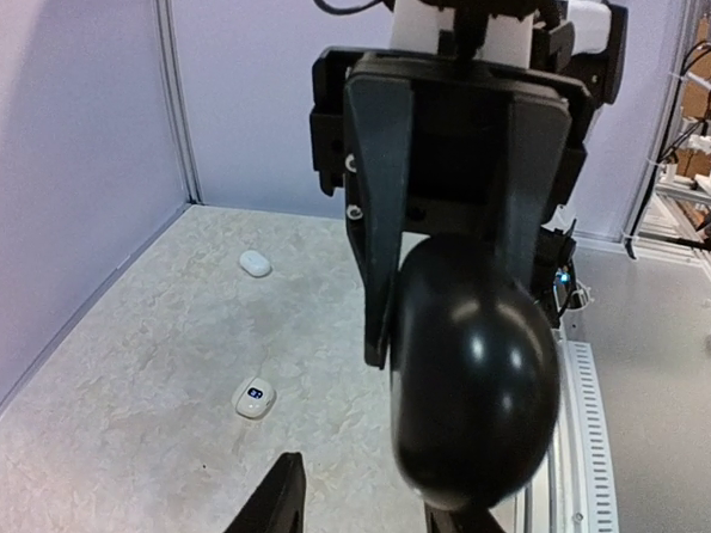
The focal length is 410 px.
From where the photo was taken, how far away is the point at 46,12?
1.400ft

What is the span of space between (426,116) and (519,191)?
0.138ft

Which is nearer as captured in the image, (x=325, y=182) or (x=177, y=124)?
(x=325, y=182)

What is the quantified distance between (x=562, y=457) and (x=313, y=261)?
0.510 meters

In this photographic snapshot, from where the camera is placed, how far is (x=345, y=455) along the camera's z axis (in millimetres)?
432

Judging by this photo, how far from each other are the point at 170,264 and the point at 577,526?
76.3 cm

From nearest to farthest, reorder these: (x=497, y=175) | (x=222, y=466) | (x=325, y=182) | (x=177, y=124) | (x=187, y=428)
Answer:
(x=497, y=175), (x=325, y=182), (x=222, y=466), (x=187, y=428), (x=177, y=124)

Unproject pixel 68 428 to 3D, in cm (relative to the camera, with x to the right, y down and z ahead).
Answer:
(-39.1, 22.1, 43.0)

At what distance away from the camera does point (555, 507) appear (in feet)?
1.180

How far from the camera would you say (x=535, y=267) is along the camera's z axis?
0.594 meters

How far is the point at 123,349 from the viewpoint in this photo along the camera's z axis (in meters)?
0.551

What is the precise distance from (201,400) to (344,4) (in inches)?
27.14

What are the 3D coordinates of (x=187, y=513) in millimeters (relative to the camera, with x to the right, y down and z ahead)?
(-185, 270, 364)

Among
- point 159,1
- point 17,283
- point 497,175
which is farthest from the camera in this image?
point 159,1

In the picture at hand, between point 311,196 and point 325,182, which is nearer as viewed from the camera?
point 325,182

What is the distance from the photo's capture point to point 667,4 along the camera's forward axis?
467 mm

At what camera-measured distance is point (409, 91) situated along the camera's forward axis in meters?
0.110

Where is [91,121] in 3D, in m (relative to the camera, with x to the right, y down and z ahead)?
(-0.479, -0.261, 0.598)

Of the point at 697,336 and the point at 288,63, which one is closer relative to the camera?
the point at 697,336

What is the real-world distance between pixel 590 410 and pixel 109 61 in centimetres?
97.6

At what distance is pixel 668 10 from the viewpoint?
1.550ft

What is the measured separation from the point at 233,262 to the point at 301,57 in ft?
1.352

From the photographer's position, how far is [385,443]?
44.3cm
